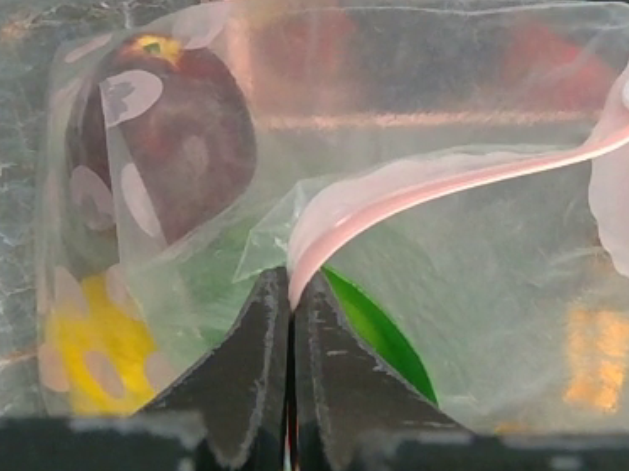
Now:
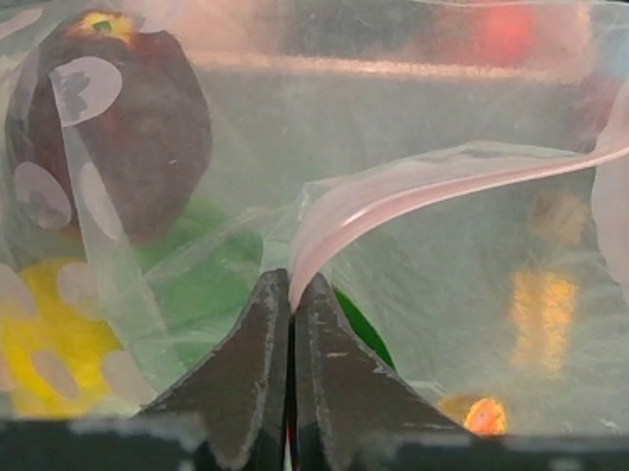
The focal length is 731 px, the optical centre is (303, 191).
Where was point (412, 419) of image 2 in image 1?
on the gripper
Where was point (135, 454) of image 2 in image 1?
on the gripper
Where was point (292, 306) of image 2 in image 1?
on the gripper
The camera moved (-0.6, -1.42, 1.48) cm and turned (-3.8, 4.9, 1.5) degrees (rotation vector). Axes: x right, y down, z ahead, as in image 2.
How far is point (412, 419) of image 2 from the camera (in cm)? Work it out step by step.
In image 1: it moves with the camera, so can't triangulate
Depth by eye ≈ 7.7 cm
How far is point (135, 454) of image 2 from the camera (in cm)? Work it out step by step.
In image 1: it moves with the camera, so can't triangulate
Depth by eye ≈ 3.3 cm
